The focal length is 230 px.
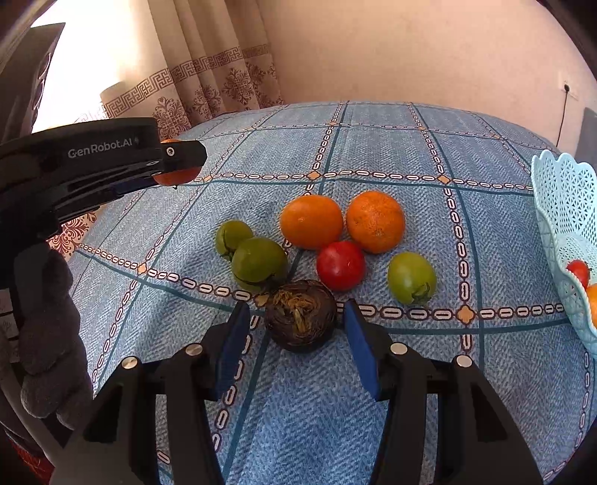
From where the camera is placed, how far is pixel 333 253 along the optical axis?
129 mm

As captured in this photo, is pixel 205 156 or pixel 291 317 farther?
pixel 205 156

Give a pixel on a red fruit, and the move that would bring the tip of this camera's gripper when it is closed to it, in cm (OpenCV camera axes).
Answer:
[340,266], offset (2.4, -2.6, -0.4)

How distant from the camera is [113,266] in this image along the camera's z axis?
0.643ft

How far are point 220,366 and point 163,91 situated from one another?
2.018 ft

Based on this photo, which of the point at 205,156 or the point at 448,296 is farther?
the point at 205,156

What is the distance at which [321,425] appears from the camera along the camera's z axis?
8.9cm

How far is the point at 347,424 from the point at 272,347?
6.2 cm

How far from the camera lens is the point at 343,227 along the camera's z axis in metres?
0.163

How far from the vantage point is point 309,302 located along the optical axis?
0.376ft

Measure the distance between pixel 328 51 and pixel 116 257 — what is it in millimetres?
1075

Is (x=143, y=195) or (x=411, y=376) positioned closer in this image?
(x=411, y=376)

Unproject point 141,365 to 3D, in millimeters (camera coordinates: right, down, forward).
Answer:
(-57, 44, 62)

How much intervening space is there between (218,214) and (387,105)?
35.7 centimetres

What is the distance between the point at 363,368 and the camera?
0.080m

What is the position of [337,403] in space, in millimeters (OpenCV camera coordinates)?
(20, 79, 94)

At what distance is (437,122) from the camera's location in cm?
26.8

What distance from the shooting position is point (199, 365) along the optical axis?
69 millimetres

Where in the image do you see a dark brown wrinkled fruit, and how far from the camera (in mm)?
(301,315), 109 mm

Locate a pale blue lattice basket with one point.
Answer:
[560, 194]
